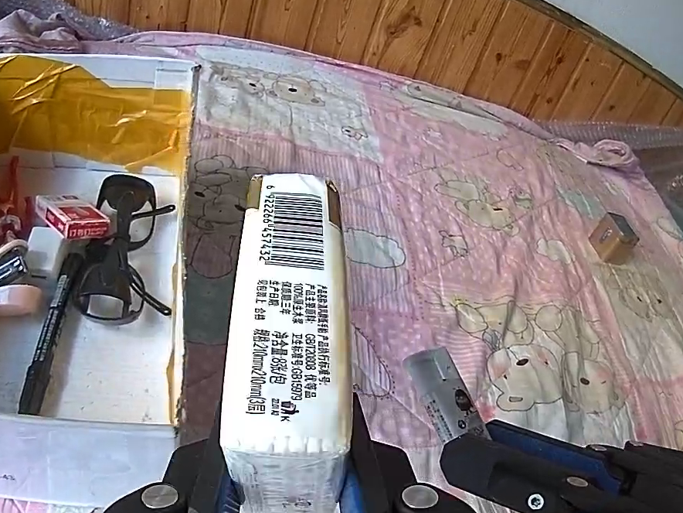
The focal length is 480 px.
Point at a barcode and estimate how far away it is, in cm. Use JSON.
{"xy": [294, 220], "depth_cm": 11.1}
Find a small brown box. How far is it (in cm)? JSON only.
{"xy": [612, 237], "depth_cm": 52.4}
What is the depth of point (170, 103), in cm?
37.6
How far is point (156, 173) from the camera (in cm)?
42.7
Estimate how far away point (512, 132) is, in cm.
72.2
